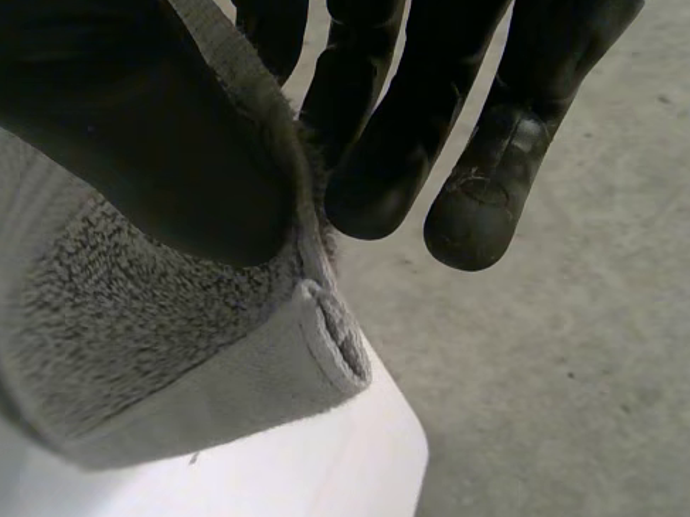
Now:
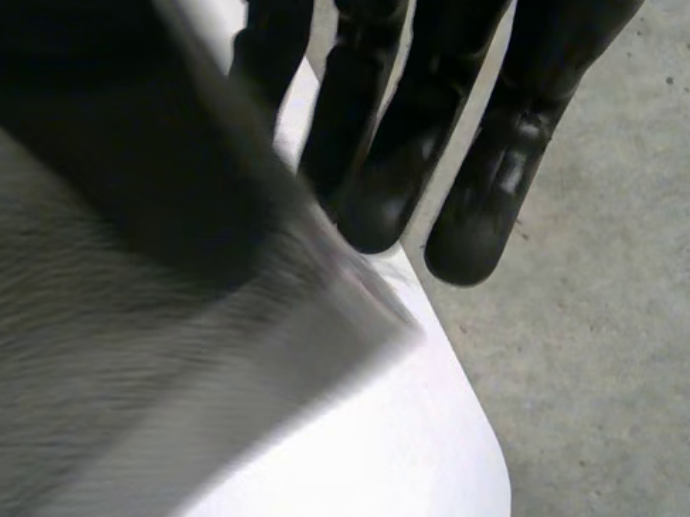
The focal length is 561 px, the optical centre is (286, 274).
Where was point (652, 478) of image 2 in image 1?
[528, 436]
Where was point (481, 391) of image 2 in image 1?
[402, 385]
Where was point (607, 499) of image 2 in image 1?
[501, 455]
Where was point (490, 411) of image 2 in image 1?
[411, 399]
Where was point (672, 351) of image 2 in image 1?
[524, 344]
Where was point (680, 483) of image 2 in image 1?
[546, 437]
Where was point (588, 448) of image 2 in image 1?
[482, 419]
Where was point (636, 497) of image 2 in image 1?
[520, 452]
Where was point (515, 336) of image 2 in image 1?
[419, 343]
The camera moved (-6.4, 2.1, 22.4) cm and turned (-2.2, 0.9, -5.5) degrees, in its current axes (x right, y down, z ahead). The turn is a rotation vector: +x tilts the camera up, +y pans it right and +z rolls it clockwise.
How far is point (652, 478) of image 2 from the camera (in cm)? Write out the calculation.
In image 1: (528, 436)
Lens distortion: small
Corrected for the turn = (528, 436) rotated by (2.2, -0.9, 5.5) degrees = (500, 434)
Parallax in x = 500 - 652 = -152 px
Pixels from centre = 500 - 286 = 214 px
Depth = (focal length × move right - pixels from centre × move ahead) / parallax = (561 × (-6.4) - 214 × 22.4) / (-152) = (-3590.4 - 4793.6) / (-152) = -8384 / (-152) = 55.2 cm
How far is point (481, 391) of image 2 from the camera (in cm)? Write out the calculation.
In image 1: (402, 385)
Lens distortion: small
Corrected for the turn = (402, 385) rotated by (2.2, -0.9, 5.5) degrees = (382, 373)
Parallax in x = 382 - 481 = -99 px
Pixels from centre = 382 - 286 = 96 px
Depth = (focal length × move right - pixels from centre × move ahead) / parallax = (561 × (-6.4) - 96 × 22.4) / (-99) = (-3590.4 - 2150.4) / (-99) = -5740.8 / (-99) = 58.0 cm
